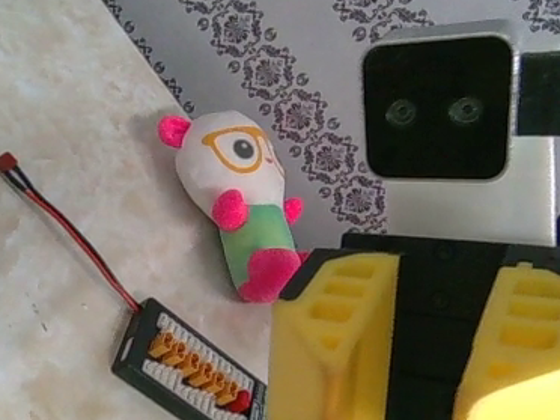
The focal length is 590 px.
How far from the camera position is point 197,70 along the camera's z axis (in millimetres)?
711

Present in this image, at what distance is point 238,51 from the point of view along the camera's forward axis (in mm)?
690

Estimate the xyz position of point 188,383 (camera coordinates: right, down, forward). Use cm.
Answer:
(-6.9, 13.1, 43.4)

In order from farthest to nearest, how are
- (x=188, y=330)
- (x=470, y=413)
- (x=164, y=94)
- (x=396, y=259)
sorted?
(x=164, y=94) > (x=188, y=330) > (x=396, y=259) > (x=470, y=413)

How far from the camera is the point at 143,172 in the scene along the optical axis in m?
0.544

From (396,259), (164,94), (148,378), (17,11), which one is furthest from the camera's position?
(164,94)

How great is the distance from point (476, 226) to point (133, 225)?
354 mm

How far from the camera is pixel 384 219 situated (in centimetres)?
70.0

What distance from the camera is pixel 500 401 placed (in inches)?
4.43

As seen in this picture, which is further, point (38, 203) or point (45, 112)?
point (45, 112)

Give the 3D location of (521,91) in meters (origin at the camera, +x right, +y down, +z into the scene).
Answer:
(0.066, -0.032, 0.177)

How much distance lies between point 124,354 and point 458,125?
30.4cm

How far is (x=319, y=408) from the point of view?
0.407 ft

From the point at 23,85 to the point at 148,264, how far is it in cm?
18.1

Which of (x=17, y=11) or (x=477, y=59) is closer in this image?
(x=477, y=59)

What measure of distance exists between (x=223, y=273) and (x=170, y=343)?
0.464ft

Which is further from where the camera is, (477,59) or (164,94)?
(164,94)

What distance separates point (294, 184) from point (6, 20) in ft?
1.178

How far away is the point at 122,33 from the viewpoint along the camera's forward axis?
2.086ft

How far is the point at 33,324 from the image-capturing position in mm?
373

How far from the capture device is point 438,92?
0.178m

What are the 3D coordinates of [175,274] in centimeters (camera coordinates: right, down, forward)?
(-9.1, 5.6, 50.7)

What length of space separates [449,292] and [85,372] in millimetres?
284
